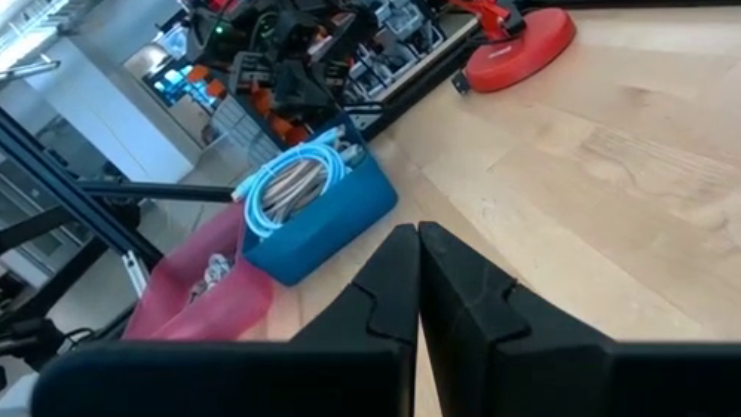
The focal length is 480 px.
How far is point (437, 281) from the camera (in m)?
0.081
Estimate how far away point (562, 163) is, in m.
0.402
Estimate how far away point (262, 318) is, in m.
0.534
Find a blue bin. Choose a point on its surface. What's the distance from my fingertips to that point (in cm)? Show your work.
Where the fingertips would meet: pixel (413, 239), depth ≈ 10.9 cm
Blue bin: pixel (354, 205), depth ≈ 52.3 cm
Forward = object depth - fingertip depth = 52.3 - 10.9 = 41.4 cm
Right of the fingertips ≈ -2.5 cm
Down from the fingertips ≈ 3.3 cm
Total distance = sqrt(forward^2 + right^2 + down^2) = sqrt(41.4^2 + (-2.5)^2 + 3.3^2) = 41.6 cm
